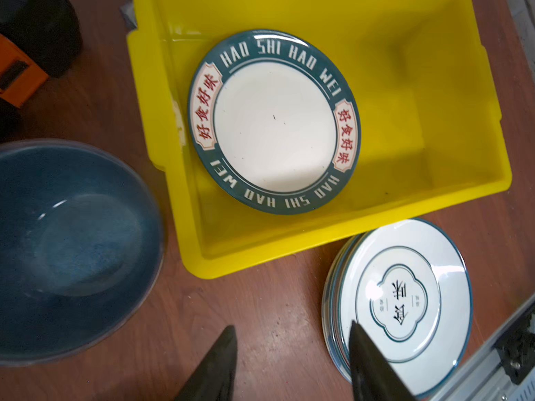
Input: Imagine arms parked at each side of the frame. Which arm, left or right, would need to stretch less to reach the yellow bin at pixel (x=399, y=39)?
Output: Right.
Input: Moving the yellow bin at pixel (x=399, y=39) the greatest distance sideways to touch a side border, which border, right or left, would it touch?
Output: Left.
